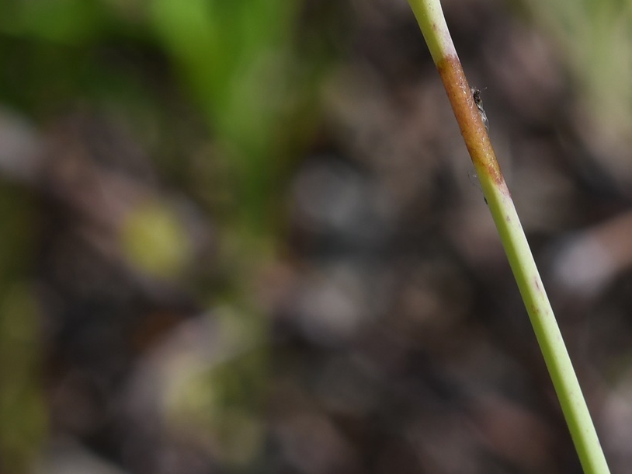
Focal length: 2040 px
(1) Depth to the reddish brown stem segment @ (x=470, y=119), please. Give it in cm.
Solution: The reddish brown stem segment @ (x=470, y=119) is at a depth of 14.7 cm.
